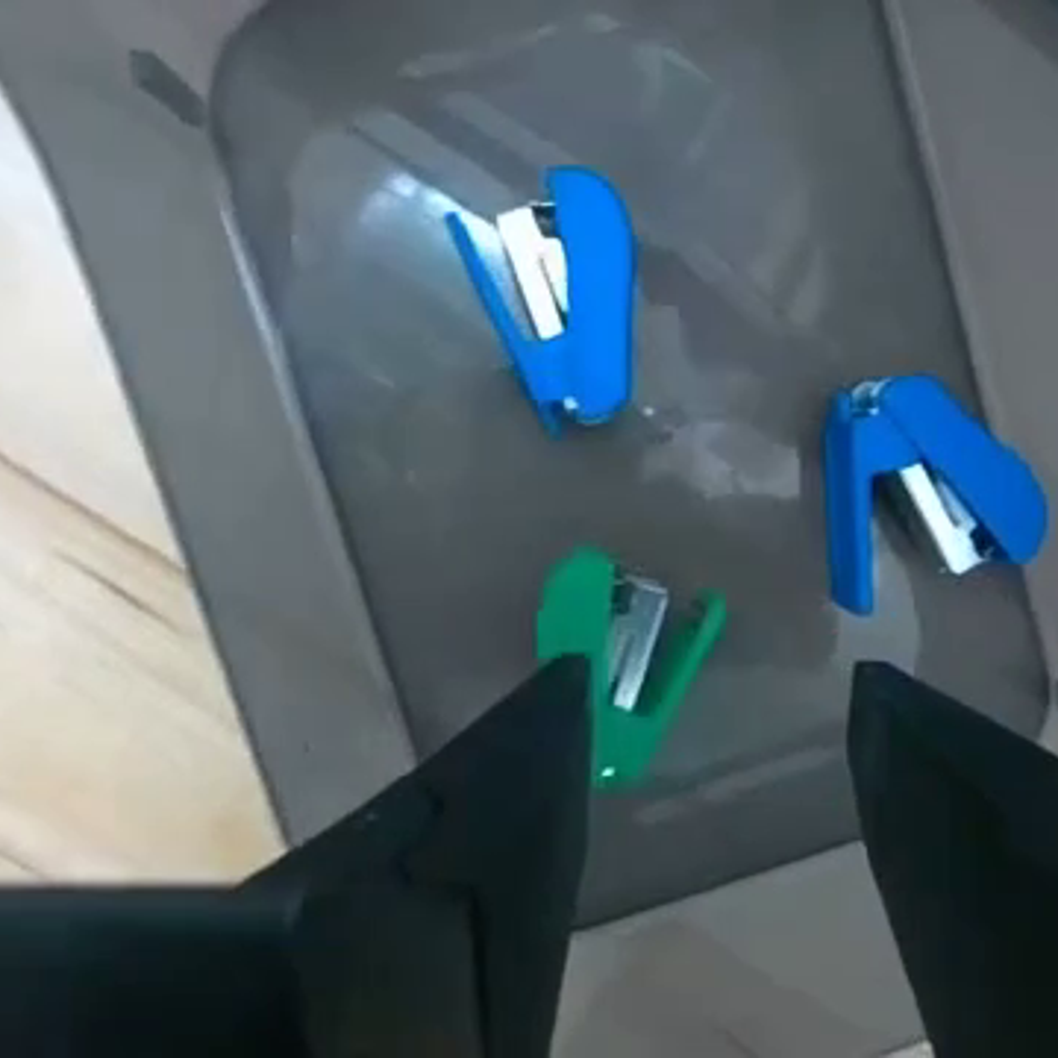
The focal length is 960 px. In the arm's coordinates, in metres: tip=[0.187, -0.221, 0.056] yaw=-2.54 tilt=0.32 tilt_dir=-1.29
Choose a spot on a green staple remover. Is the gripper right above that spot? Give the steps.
Green staple remover: pixel (603, 603)
Where the gripper would land: (664, 628)
Offset right in the image ~ -0.010 m
Offset up in the image ~ 0.005 m
Image right, in the arm's axes = (cos(yaw), sin(yaw)) = (cos(-2.54), sin(-2.54)) = (-0.824, -0.566)
Image up, in the arm's axes = (-sin(yaw), cos(yaw)) = (0.566, -0.824)
Move = offset right * image right + offset up * image up = -0.010 * (-0.824, -0.566) + 0.005 * (0.566, -0.824) = (0.011, 0.002) m
New position = tip + move = (0.187, -0.221) + (0.011, 0.002) = (0.198, -0.219) m
Length of the move = sqrt(0.011**2 + 0.002**2) = 0.011 m
Lined up (within 0.02 m)? 0.011 < 0.02, so yes
